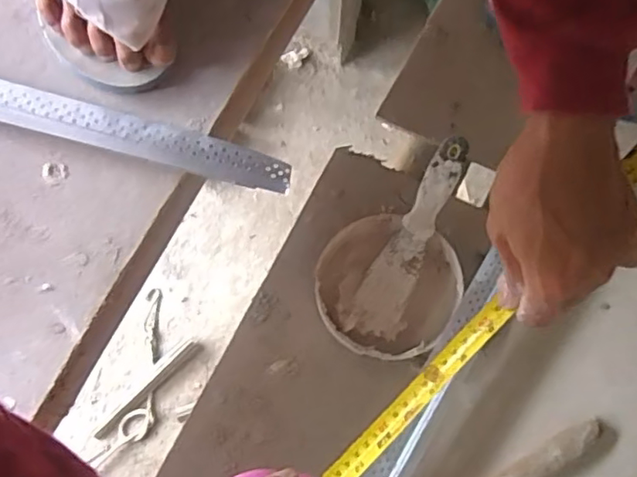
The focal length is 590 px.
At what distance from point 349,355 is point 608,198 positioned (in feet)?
1.122

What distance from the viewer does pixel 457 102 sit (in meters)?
0.709

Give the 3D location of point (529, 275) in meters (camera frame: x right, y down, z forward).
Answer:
(0.117, 0.021, 0.332)

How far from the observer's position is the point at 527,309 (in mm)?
356

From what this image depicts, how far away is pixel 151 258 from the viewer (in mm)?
484

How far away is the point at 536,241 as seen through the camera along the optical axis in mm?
322

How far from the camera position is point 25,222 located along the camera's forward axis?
0.441 meters

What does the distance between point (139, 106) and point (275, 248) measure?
1.619 meters

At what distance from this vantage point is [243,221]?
206.8 centimetres

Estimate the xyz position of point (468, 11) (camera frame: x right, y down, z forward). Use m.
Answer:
(0.189, -0.287, 0.749)

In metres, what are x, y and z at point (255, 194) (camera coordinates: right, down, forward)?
(-0.227, -0.160, 2.102)

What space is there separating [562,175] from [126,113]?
33.0 cm

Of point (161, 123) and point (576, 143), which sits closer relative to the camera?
point (576, 143)

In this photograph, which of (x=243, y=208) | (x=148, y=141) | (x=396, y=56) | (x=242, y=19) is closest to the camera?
(x=148, y=141)

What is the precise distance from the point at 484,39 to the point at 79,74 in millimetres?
491

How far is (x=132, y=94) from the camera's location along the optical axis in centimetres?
47.9

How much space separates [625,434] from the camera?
58.2cm

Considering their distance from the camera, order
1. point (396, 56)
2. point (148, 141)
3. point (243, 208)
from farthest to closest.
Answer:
1. point (396, 56)
2. point (243, 208)
3. point (148, 141)

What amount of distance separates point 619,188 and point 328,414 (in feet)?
1.212

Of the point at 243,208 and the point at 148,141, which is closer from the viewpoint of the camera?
the point at 148,141

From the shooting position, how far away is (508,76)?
71.6cm

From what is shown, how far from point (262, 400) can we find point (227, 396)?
1.40 inches

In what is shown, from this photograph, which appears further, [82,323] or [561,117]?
[82,323]
